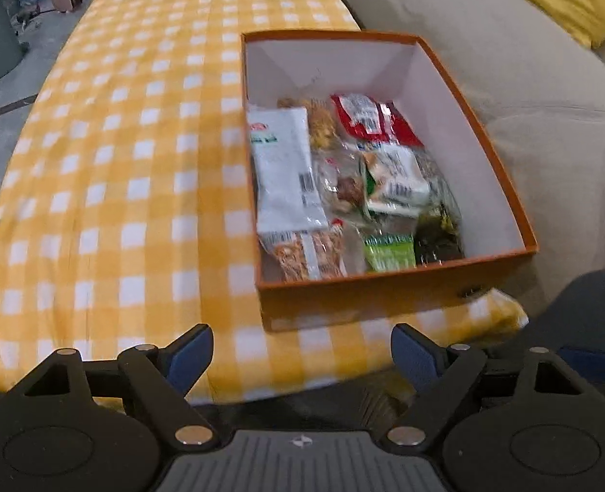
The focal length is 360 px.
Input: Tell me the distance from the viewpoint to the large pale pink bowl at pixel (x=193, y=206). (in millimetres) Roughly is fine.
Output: not in the image
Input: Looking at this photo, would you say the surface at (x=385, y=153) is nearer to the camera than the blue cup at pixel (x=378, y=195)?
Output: no blue cup visible
Input: Locate any snacks with one point.
Output: (x=348, y=182)
Input: How far away from the viewer does the yellow checked tablecloth at pixel (x=115, y=173) sit? (in millimetres) Roughly is fine.
Output: approximately 378 millimeters
Input: Please identify which of the surface at (x=161, y=87) and the orange box at pixel (x=396, y=295) is nearest the camera.
Output: the orange box at pixel (x=396, y=295)
